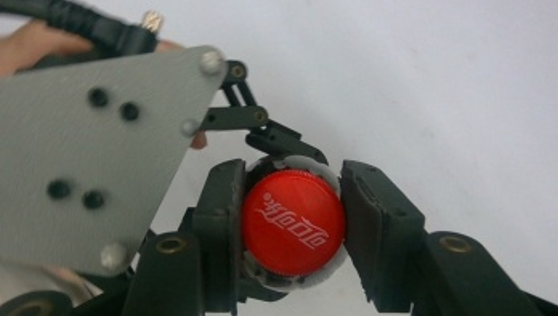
Please verify whether the lens is less than 14 centimetres from the spot at [544, 273].
Answer: Nope
Please verify whether the lens is less than 20 centimetres from the spot at [225, 141].
Answer: Nope
Please verify whether the lens is less than 20 centimetres from the spot at [446, 153].
Answer: Nope
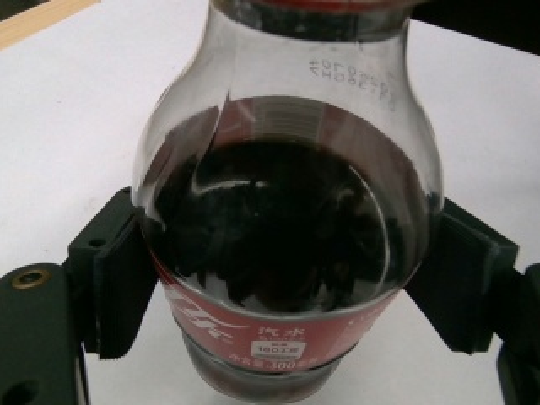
Please verify whether the lens is less than 70 centimetres from the spot at [503, 142].
Answer: Yep
Please verify whether the lens is less than 45 centimetres from the spot at [46, 98].
Answer: Yep
Please verify whether the lens is less than 20 centimetres from the spot at [432, 291].
Answer: Yep
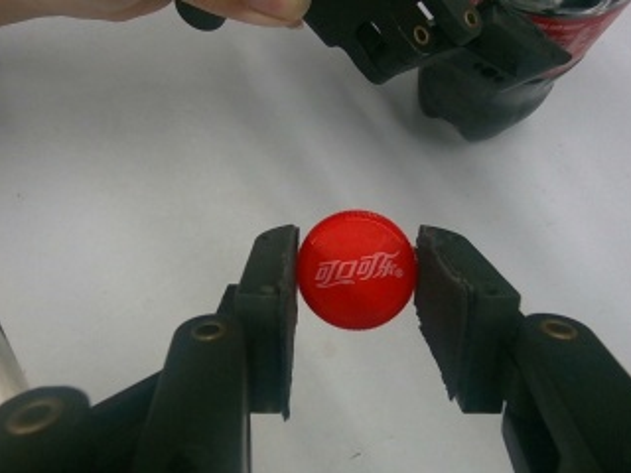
Please verify whether the lens is less than 40 centimetres from the spot at [150, 213].
Answer: Yep
Please verify whether the lens is less than 9 centimetres from the spot at [137, 158].
Answer: Nope
Please verify whether the lens is less than 40 centimetres from the spot at [223, 154].
Answer: Yep
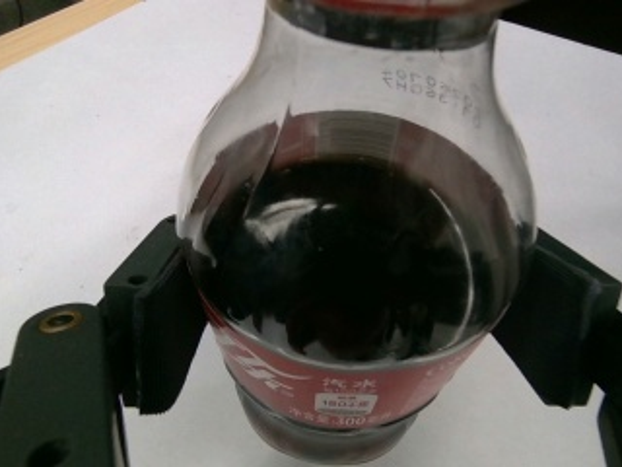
Please verify whether the lens is less than 10 centimetres from the spot at [337, 224].
Answer: Yep
Please verify whether the lens is less than 50 centimetres from the spot at [96, 236].
Answer: Yep
Please verify whether the lens is less than 10 centimetres from the spot at [471, 279].
Answer: Yep
